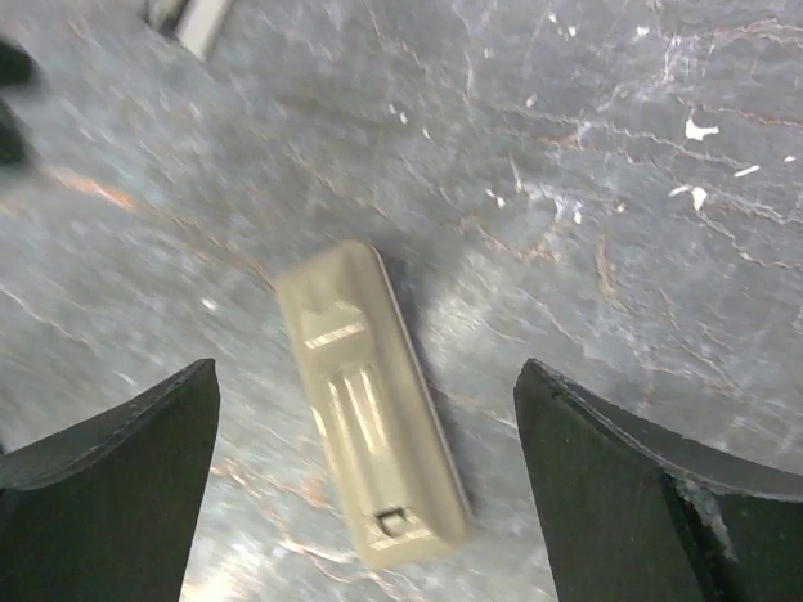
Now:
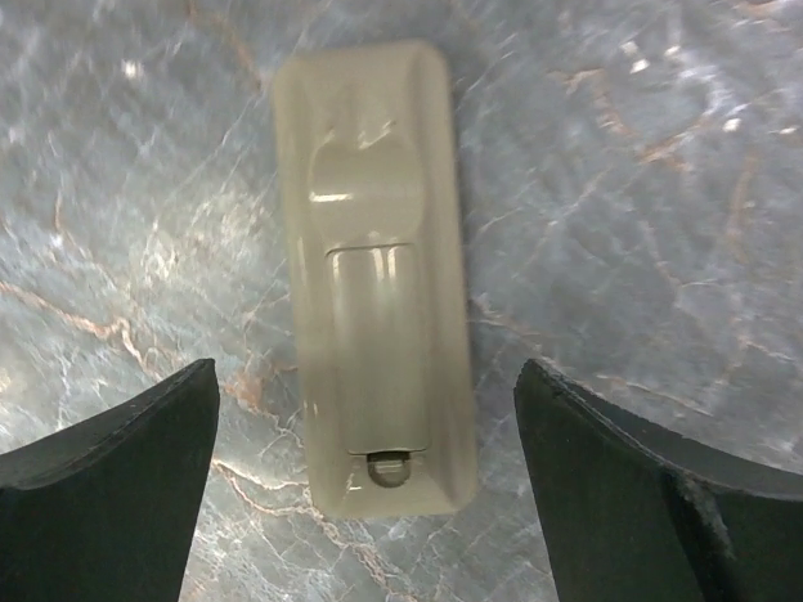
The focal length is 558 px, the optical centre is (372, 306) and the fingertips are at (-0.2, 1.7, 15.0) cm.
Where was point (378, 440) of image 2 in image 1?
[379, 500]
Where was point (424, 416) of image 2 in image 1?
[408, 478]
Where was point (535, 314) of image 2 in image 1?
[484, 389]
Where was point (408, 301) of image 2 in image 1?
[378, 399]
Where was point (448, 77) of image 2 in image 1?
[374, 253]
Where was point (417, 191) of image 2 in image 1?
[365, 326]
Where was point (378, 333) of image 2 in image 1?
[366, 425]
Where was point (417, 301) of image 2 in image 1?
[384, 398]
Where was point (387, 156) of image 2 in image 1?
[342, 311]
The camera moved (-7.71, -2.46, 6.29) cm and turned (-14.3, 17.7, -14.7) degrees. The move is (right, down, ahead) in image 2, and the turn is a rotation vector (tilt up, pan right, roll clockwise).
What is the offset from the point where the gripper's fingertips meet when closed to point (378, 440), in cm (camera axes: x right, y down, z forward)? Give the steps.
Same point in image 1: (379, 500)
Lens distortion: small
With the camera's turn undone = (379, 500) rotated by (14.3, -17.7, 14.7) degrees = (174, 334)
Disparity in x = 174 - 378 = -204 px
Pixels from centre = 174 - 372 = -198 px
Depth = (focal length * move right - pixels from centre * move ahead) / disparity = (558 * (-7.71) - (-198) * 6.29) / (-204) = (-4302.18 - (-1245.42)) / (-204) = -3056.76 / (-204) = 15.0 cm
Right of the camera = (x - centre x) * depth / focal length = (378 - 372) * 15.0 / 558 = 0.2 cm
Down from the camera = (y - centre y) * depth / focal length = (440 - 306) * 15.0 / 558 = 3.6 cm
From the fingertips = (right, down, depth) - fingertips = (0.2, 3.6, 15.0) - (-0.2, 1.7, 15.0) = (0.4, 1.9, 0.0) cm
Would the fingertips close on that exact spot? maybe
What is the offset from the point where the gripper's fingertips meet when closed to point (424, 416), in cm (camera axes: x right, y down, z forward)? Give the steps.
Same point in image 1: (408, 478)
Lens distortion: small
With the camera's turn undone = (408, 478) rotated by (14.3, -17.7, 14.7) degrees = (209, 319)
Disparity in x = 209 - 424 = -215 px
Pixels from centre = 209 - 372 = -163 px
Depth = (focal length * move right - pixels from centre * move ahead) / disparity = (558 * (-7.71) - (-163) * 6.29) / (-215) = (-4302.18 - (-1025.27)) / (-215) = -3276.91 / (-215) = 15.2 cm
Right of the camera = (x - centre x) * depth / focal length = (424 - 372) * 15.2 / 558 = 1.4 cm
Down from the camera = (y - centre y) * depth / focal length = (416 - 306) * 15.2 / 558 = 3.0 cm
From the fingertips = (right, down, depth) - fingertips = (1.4, 3.0, 15.2) - (-0.2, 1.7, 15.0) = (1.6, 1.3, 0.2) cm
Would the fingertips close on that exact spot? maybe
